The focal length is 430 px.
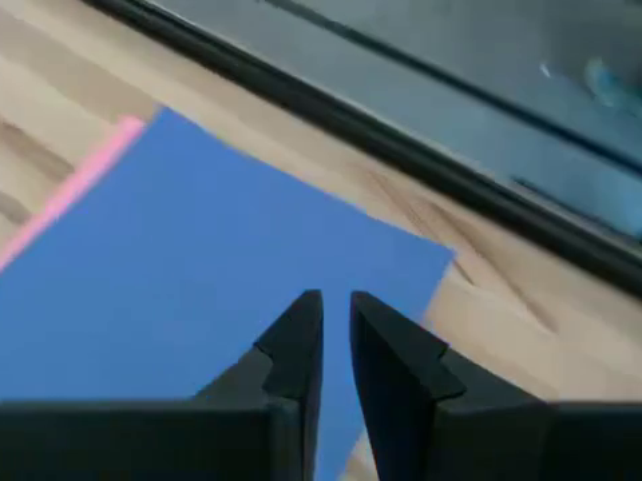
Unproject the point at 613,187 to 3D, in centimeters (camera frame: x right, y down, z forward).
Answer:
(85.1, -15.4, 129.4)

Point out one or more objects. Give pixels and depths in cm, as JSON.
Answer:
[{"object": "blue sheet", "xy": [182, 267], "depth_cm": 27.6}]

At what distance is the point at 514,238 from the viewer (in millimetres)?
307

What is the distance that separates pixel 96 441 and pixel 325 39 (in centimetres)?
165.5

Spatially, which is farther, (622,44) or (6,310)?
(622,44)

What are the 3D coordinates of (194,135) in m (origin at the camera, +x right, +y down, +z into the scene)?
(-0.098, -0.081, 0.331)

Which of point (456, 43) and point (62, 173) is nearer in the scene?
point (62, 173)

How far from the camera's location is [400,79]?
144.5 centimetres

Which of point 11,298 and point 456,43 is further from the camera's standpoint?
point 456,43

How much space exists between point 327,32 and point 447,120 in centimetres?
54.9

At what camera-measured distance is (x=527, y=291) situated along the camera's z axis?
0.29 m

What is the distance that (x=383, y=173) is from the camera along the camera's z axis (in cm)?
32.8

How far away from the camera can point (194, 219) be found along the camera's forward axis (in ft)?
0.96

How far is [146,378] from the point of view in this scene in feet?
0.79

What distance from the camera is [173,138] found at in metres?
0.33

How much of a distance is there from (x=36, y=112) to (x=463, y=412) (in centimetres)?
38.6

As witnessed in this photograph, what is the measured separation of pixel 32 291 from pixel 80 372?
6.3 centimetres

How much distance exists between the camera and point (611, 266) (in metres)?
0.29
